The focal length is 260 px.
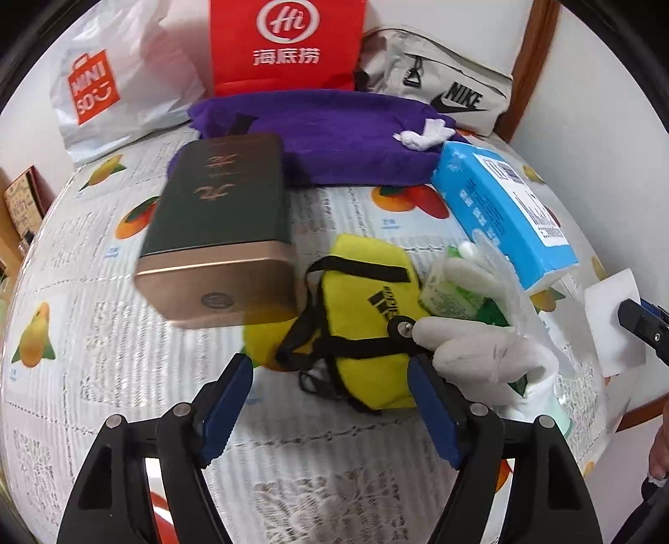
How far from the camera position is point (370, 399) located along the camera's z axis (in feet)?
0.395

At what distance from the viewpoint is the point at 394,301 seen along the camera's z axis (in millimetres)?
146

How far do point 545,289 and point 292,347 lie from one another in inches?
9.70

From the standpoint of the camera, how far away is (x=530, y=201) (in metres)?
0.175

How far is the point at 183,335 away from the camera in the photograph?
14.0 cm

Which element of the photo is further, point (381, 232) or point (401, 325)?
point (381, 232)

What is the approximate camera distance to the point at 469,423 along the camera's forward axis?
0.066 meters

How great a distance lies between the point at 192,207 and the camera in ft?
0.366

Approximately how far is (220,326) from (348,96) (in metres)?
0.375

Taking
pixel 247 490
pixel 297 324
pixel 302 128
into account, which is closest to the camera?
pixel 247 490

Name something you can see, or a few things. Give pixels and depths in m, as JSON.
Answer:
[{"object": "yellow pouch", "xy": [364, 318], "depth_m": 0.138}]

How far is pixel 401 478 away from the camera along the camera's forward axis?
113 mm

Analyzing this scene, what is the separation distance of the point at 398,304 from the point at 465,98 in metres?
0.460

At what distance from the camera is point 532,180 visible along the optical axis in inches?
13.68

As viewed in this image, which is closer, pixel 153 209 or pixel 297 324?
pixel 297 324

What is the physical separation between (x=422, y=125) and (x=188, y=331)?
0.395 metres

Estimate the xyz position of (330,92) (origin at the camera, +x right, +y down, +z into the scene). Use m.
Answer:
(0.001, -0.298, 0.303)

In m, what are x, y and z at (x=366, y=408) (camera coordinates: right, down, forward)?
(0.021, 0.066, 0.133)
